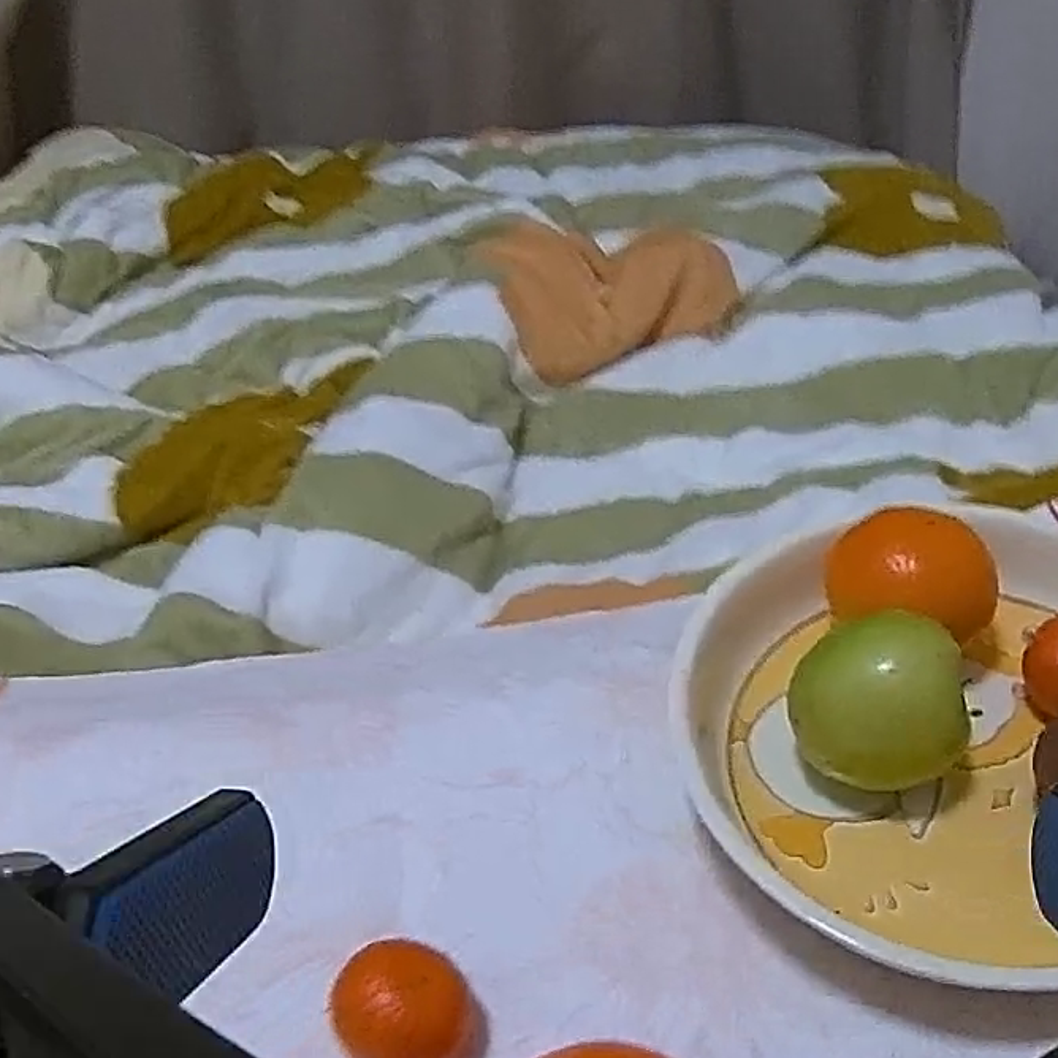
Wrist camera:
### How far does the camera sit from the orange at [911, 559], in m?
0.381 meters

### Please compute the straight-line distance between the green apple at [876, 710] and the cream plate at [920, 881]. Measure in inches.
2.1 inches

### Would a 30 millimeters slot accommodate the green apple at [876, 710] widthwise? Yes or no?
No

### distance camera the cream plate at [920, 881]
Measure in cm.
33.2 centimeters

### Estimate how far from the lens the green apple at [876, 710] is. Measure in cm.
33.4 centimeters

